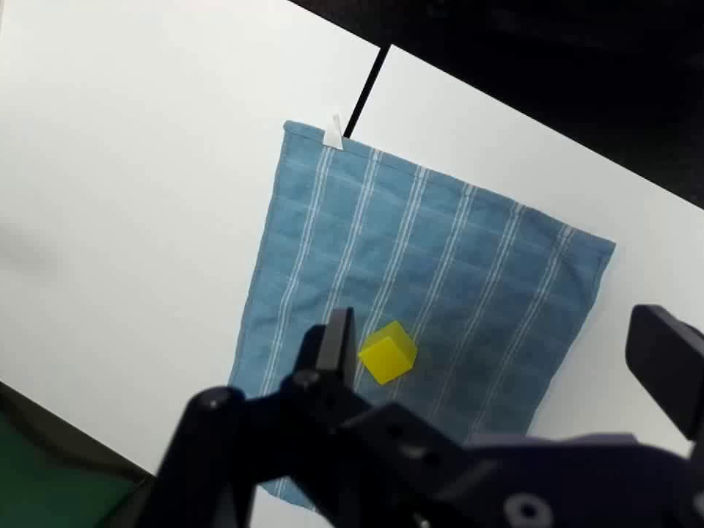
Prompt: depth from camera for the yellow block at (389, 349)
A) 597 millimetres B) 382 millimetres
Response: A)

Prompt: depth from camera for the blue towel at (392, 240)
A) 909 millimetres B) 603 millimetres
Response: B)

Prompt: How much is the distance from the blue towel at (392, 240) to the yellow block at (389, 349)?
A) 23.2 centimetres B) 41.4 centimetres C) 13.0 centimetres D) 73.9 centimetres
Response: C)

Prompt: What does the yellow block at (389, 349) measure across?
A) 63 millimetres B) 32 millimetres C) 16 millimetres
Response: A)

